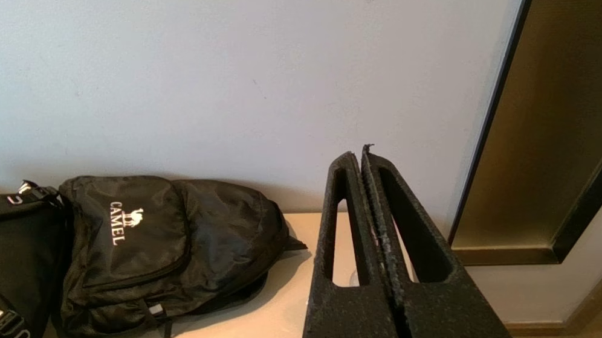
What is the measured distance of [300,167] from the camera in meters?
0.800

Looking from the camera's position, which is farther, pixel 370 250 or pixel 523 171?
pixel 523 171

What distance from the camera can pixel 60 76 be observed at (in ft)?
2.176

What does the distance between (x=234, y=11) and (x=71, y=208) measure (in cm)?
51.3

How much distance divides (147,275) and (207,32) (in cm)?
41.6

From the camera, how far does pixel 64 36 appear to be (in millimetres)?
612

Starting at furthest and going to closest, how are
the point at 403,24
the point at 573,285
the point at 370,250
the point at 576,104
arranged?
the point at 573,285, the point at 576,104, the point at 403,24, the point at 370,250

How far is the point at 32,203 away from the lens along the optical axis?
721mm

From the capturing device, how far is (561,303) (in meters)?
1.394

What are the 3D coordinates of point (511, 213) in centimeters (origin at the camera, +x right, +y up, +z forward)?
(51.3, -10.9, 93.6)

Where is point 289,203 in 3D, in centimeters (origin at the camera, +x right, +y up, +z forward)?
(-2.6, -8.0, 87.8)

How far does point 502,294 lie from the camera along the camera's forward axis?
4.302 feet

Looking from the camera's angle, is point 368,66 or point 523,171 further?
point 523,171

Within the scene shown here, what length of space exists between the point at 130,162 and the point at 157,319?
32.4 centimetres

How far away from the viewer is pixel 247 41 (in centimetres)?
60.9

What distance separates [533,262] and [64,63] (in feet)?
3.922

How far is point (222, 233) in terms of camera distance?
716 mm

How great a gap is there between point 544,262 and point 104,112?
1.151 meters

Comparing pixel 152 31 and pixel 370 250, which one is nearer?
pixel 370 250

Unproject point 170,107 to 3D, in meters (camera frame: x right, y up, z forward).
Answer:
(-0.233, 0.108, 0.702)

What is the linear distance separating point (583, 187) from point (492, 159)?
28.6 centimetres

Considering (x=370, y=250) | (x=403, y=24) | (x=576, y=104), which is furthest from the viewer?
(x=576, y=104)

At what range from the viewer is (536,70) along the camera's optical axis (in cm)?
63.2
